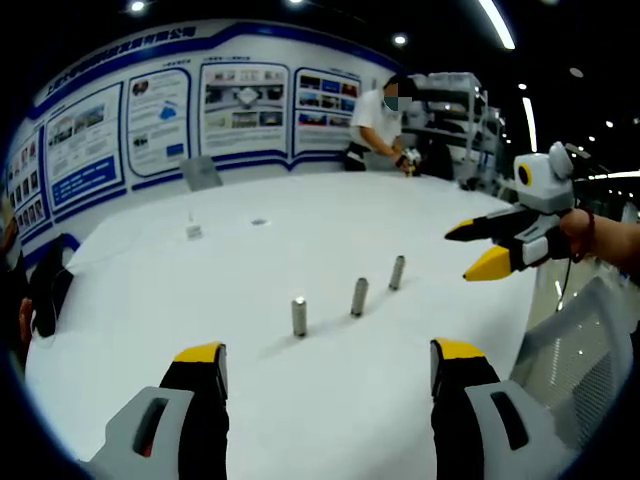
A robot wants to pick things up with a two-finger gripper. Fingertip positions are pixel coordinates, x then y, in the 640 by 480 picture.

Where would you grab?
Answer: [[340, 299], [378, 299]]

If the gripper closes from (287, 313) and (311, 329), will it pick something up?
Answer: Yes

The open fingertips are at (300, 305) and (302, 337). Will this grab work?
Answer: Yes

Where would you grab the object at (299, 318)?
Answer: [[284, 325], [314, 316]]

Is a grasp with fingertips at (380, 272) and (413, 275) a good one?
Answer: Yes

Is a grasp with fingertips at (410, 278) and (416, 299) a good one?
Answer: No

